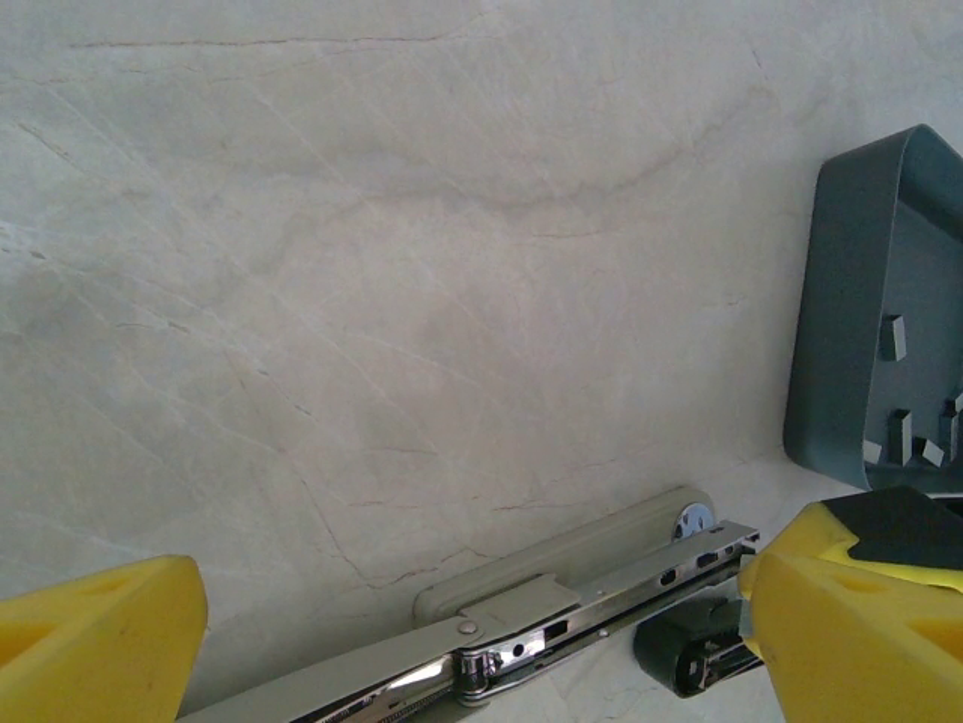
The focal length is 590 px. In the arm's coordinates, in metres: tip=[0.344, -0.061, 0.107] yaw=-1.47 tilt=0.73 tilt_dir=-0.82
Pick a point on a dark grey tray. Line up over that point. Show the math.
Dark grey tray: pixel (888, 211)
Where the gripper would land: (292, 480)
Gap right in the picture ≈ 0.272 m
Gap up in the picture ≈ 0.099 m
Picture right, in the arm's axes = (cos(yaw), sin(yaw)) = (cos(-1.47), sin(-1.47)) = (0.101, -0.995)
Picture up, in the arm's axes = (-sin(yaw), cos(yaw)) = (0.995, 0.101)
Move = gap right · picture right + gap up · picture up = 0.272 · (0.101, -0.995) + 0.099 · (0.995, 0.101) = (0.126, -0.261) m
Target = tip + move = (0.344, -0.061) + (0.126, -0.261) = (0.470, -0.322) m
Length of the move = √(0.126² + (-0.261)²) = 0.290 m
Already lined up (within 0.02 m)? 0.290 ≥ 0.02, so no
